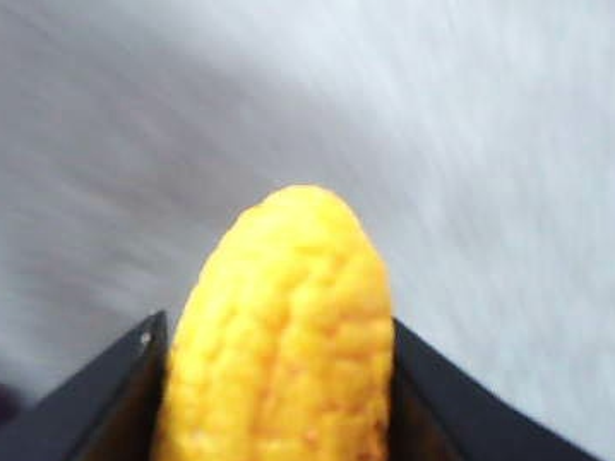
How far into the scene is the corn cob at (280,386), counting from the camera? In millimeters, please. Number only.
98
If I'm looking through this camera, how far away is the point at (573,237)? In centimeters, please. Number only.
22.2
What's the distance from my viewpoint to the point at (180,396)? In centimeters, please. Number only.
10.2
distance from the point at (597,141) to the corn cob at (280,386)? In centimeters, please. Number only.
15.5
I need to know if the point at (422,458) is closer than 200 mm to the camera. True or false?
True
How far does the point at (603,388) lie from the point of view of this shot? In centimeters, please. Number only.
22.3
